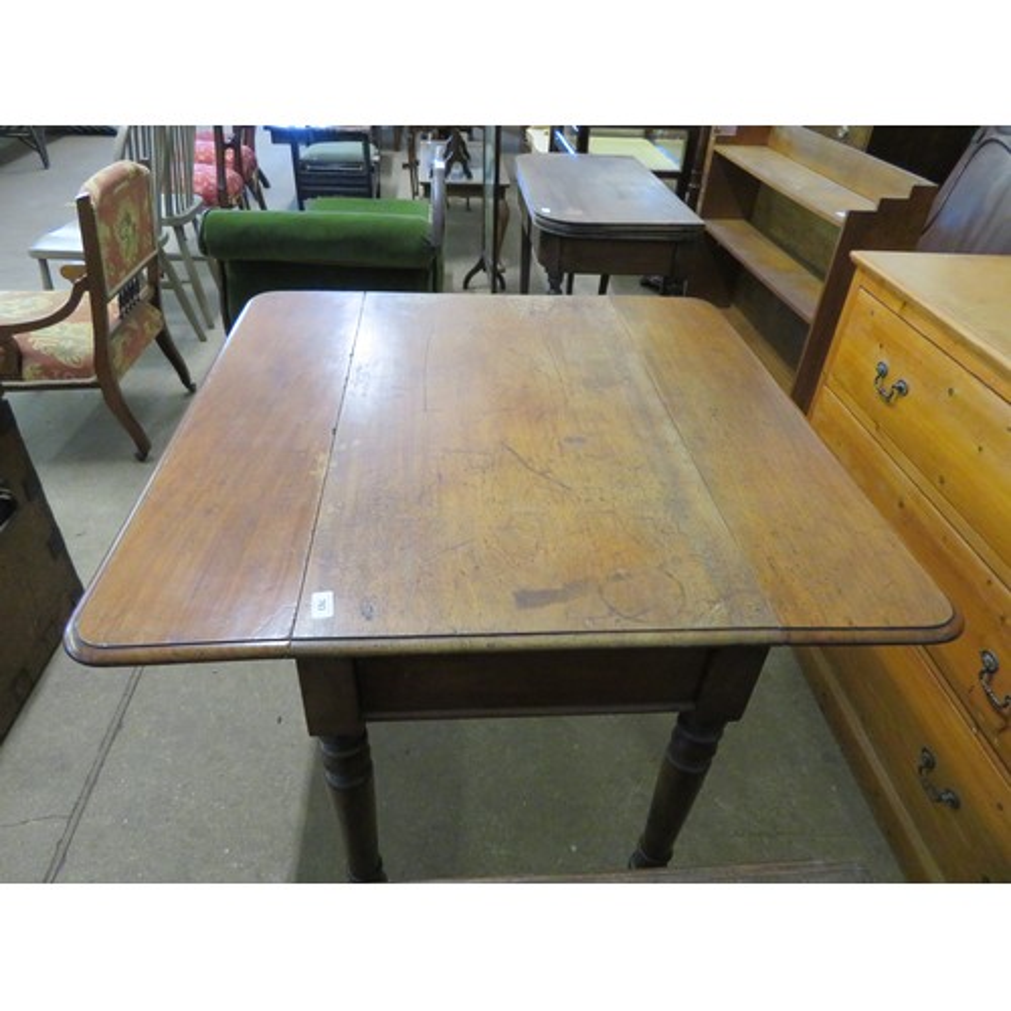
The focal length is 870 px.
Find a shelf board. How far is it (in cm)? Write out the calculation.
Location: (795, 180)
Opposite edges: (716, 146), (874, 209)
Size in the image = sqrt((874 - 716)^2 + (209 - 146)^2) = 170 px
Actual size ≈ 50.4 cm
Depth = focal length * actual size / size in the image = 870 * 50.4 / 170 = 257.9 cm
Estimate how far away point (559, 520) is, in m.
1.363
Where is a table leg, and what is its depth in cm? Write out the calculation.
Location: (696, 749)
Opposite edges: (637, 868), (745, 648)
Size in the image = sqrt((745 - 637)^2 + (868 - 648)^2) = 245 px
Actual size ≈ 40.8 cm
Depth = focal length * actual size / size in the image = 870 * 40.8 / 245 = 144.9 cm
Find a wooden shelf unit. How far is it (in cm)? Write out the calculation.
Location: (795, 237)
Opposite edges: (761, 356), (825, 138)
Size in the image = sqrt((825 - 761)^2 + (356 - 138)^2) = 227 px
Actual size ≈ 73.0 cm
Depth = focal length * actual size / size in the image = 870 * 73.0 / 227 = 279.8 cm
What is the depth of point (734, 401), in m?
1.606
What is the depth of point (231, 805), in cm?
183.9
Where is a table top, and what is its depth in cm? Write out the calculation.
Location: (492, 492)
Opposite edges: (146, 492), (862, 498)
Size in the image = sqrt((862 - 146)^2 + (498 - 492)^2) = 716 px
Actual size ≈ 113.9 cm
Depth = focal length * actual size / size in the image = 870 * 113.9 / 716 = 138.4 cm
